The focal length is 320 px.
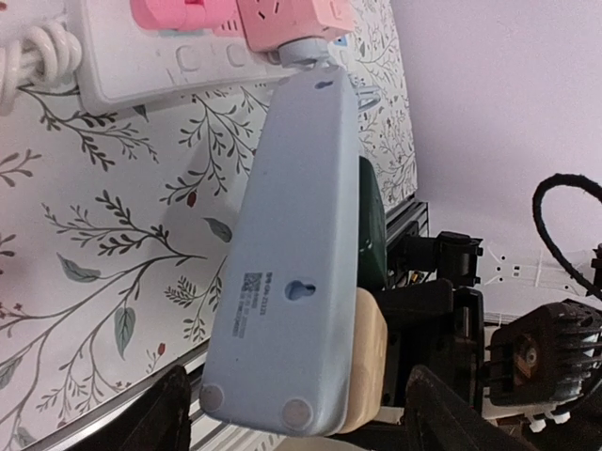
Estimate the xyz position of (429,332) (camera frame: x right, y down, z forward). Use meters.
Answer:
(0.074, 0.063, 0.163)

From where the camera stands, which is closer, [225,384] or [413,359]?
[225,384]

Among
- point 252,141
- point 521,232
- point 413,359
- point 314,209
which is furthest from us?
point 521,232

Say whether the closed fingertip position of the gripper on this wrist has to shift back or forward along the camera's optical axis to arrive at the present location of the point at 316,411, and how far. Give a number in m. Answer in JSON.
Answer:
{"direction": "back", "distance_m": 0.017}

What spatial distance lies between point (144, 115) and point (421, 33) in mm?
668

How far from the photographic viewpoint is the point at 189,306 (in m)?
0.209

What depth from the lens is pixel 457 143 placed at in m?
0.643

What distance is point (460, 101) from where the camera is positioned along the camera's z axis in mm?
608

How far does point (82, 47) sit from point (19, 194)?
0.080 metres

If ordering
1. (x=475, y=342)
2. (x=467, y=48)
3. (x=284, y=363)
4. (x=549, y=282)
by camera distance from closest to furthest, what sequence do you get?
(x=284, y=363), (x=475, y=342), (x=549, y=282), (x=467, y=48)

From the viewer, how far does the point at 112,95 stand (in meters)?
0.131

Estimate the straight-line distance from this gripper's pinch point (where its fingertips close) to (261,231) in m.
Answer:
0.055

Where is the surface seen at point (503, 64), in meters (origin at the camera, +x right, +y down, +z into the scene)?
(0.434, -0.332, 0.526)

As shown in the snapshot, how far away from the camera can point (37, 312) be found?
125 millimetres

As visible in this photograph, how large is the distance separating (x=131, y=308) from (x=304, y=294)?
132mm

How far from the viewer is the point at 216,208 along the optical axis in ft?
0.751

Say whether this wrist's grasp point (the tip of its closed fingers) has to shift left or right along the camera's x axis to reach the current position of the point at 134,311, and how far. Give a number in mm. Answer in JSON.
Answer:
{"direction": "left", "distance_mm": 101}

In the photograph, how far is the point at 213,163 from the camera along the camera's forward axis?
22.4 centimetres

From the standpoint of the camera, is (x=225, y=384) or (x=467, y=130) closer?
(x=225, y=384)

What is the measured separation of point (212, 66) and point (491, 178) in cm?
65.9

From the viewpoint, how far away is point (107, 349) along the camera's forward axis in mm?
158

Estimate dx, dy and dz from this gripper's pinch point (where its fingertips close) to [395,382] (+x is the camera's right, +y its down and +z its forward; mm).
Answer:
(58, 45, 78)

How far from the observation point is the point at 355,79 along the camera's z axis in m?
0.410

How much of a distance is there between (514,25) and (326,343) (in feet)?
2.442

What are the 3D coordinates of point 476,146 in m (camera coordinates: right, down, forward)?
(0.394, -0.166, 0.622)

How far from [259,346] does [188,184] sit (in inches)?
5.80

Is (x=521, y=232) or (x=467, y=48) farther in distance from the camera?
(x=521, y=232)
